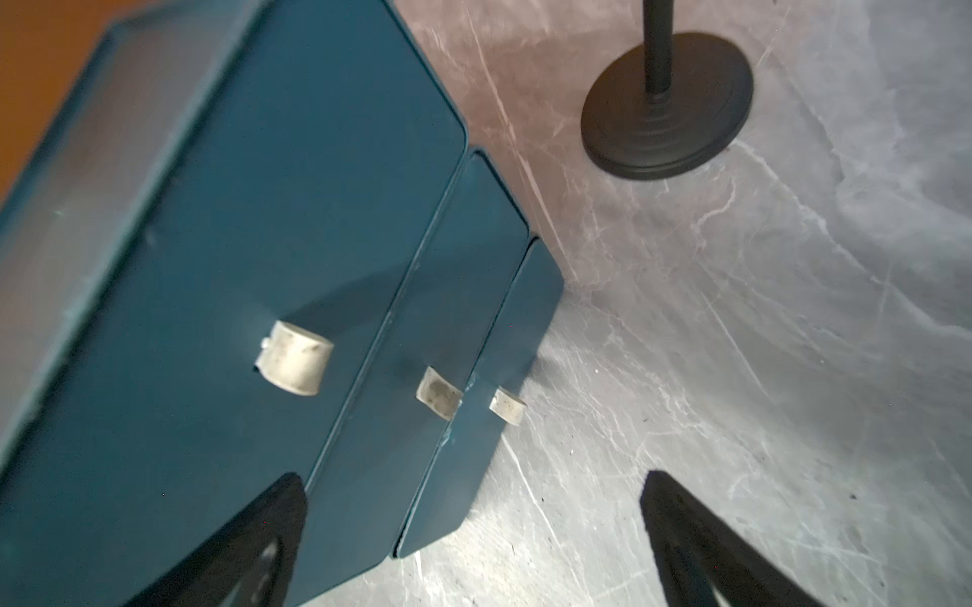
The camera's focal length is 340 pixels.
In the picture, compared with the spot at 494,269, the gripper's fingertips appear lower.
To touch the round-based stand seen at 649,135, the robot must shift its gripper 4.9 inches to the right, 3.0 inches up and 8.2 inches forward.
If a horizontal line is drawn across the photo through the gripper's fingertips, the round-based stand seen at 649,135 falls above it.
